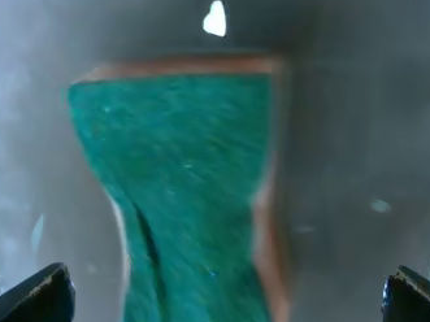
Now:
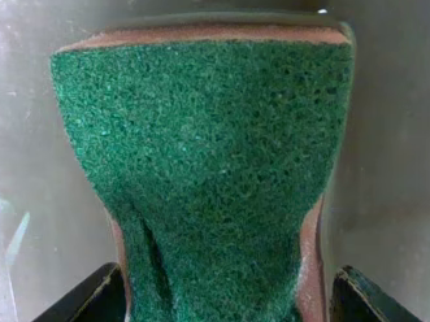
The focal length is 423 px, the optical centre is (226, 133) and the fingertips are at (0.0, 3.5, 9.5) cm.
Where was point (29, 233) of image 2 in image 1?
[50, 218]
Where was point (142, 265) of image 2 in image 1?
[136, 235]
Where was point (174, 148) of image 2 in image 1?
[153, 151]
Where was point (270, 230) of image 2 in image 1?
[225, 207]
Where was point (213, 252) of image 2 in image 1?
[185, 225]
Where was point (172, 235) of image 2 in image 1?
[155, 213]
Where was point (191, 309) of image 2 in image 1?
[173, 267]
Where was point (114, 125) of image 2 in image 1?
[111, 136]
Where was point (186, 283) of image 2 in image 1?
[168, 248]
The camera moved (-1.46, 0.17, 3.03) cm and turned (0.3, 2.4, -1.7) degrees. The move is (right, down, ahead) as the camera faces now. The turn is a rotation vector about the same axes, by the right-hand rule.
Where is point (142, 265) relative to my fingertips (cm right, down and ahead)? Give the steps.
Same point in image 1: (136, 235)
Lens distortion: small
With the camera's turn undone = (136, 235) rotated by (-0.3, -2.4, 1.7) degrees = (114, 235)
Shift in y = 235 - 265 = -30 px
Pixels from centre = 235 - 133 = 102 px
Depth = (focal length × move down - pixels from centre × move ahead) / shift = (423 × 0.17 - 102 × 3.03) / (-30) = (71.91 - 309.06) / (-30) = -237.15 / (-30) = 7.9 cm
Right of the camera = (x - centre x) × depth / focal length = (142 - 226) × 7.9 / 423 = -1.6 cm
Down from the camera = (y - centre y) × depth / focal length = (265 - 133) × 7.9 / 423 = 2.5 cm
Offset = (right, down, depth) - fingertips = (-1.6, 2.5, 7.9) - (0.0, 3.5, 9.5) = (-1.6, -1.0, -1.6) cm
Between the fingers? maybe
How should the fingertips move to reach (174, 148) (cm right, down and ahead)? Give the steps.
Same point in image 1: (153, 151)
Lens distortion: small
With the camera's turn undone = (153, 151) rotated by (-0.3, -2.4, 1.7) degrees = (134, 151)
Shift in x = 134 - 174 = -40 px
Pixels from centre = 134 - 226 = -92 px
Depth = (focal length × move right - pixels from centre × move ahead) / shift = (423 × (-1.46) - (-92) × 3.03) / (-40) = (-617.58 - (-278.76)) / (-40) = -338.82 / (-40) = 8.5 cm
Right of the camera = (x - centre x) × depth / focal length = (174 - 226) × 8.5 / 423 = -1.0 cm
Down from the camera = (y - centre y) × depth / focal length = (148 - 133) × 8.5 / 423 = 0.3 cm
Offset = (right, down, depth) - fingertips = (-1.0, 0.3, 8.5) - (0.0, 3.5, 9.5) = (-1.0, -3.2, -1.0) cm
Between the fingers? no
